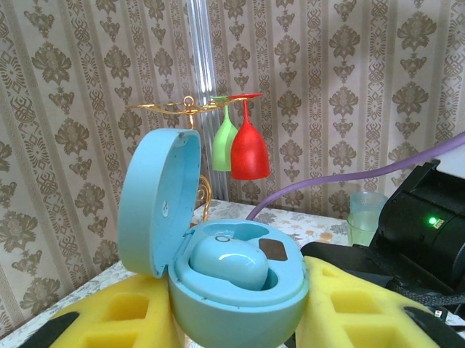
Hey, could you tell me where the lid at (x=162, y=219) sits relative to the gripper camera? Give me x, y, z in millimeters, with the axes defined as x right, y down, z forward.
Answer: (-22, 14, 87)
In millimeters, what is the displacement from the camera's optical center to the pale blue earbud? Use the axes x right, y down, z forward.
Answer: (-3, 23, 76)
